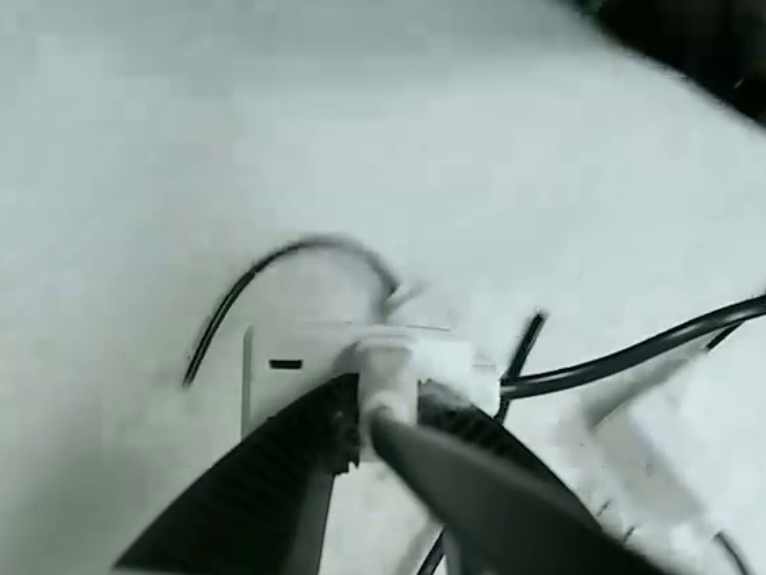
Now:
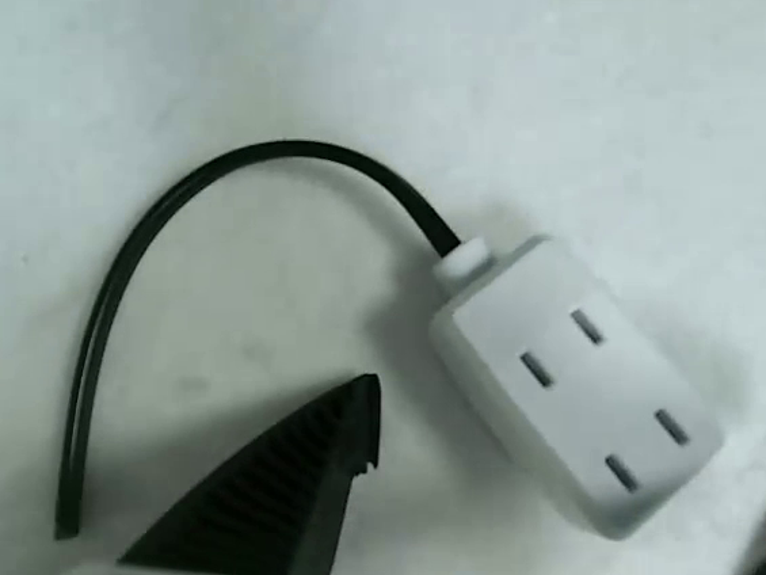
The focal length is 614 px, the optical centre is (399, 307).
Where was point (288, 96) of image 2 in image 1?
[286, 193]
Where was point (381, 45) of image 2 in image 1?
[326, 171]
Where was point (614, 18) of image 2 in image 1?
[427, 156]
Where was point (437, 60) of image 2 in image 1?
[351, 175]
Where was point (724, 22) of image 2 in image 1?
[475, 155]
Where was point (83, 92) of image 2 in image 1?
[196, 195]
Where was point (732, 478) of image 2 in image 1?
[492, 334]
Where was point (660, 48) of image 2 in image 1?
[448, 166]
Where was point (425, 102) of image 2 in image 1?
[346, 192]
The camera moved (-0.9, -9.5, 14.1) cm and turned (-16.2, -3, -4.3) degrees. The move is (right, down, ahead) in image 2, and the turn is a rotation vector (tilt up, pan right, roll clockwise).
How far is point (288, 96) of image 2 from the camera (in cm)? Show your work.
Same point in image 1: (286, 193)
Lens distortion: small
With the camera's turn undone = (286, 193) rotated by (16.2, 3, 4.3) degrees = (326, -8)
Disparity in y = -8 - 96 = -104 px
Pixels from centre = -8 - 307 = -315 px
Depth = (focal length × move down - pixels from centre × move ahead) / disparity = (614 × (-9.5) - (-315) × 14.1) / (-104) = (-5833 - (-4441.5)) / (-104) = -1391.5 / (-104) = 13.4 cm
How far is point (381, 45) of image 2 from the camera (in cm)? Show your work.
Same point in image 1: (326, 171)
Lens distortion: small
With the camera's turn undone = (326, 171) rotated by (16.2, 3, 4.3) degrees = (371, -32)
Disparity in y = -32 - 45 = -77 px
Pixels from centre = -32 - 307 = -339 px
Depth = (focal length × move down - pixels from centre × move ahead) / disparity = (614 × (-9.5) - (-339) × 14.1) / (-77) = (-5833 - (-4779.9)) / (-77) = -1053.1 / (-77) = 13.7 cm
